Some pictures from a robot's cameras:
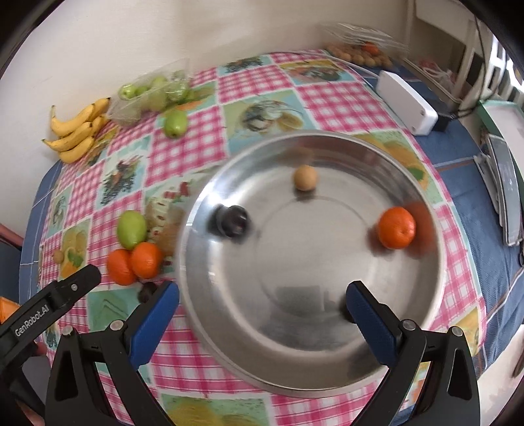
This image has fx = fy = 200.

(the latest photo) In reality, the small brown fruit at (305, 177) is 2.4 centimeters wide.
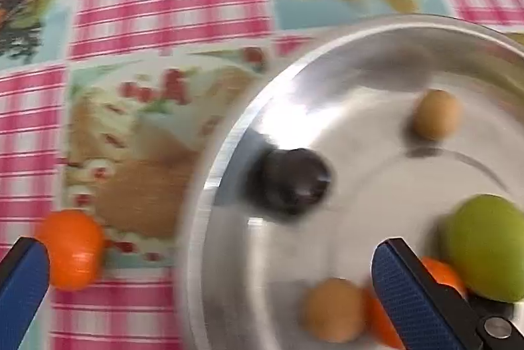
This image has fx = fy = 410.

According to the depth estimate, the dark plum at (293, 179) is 16.8 centimeters from the camera.
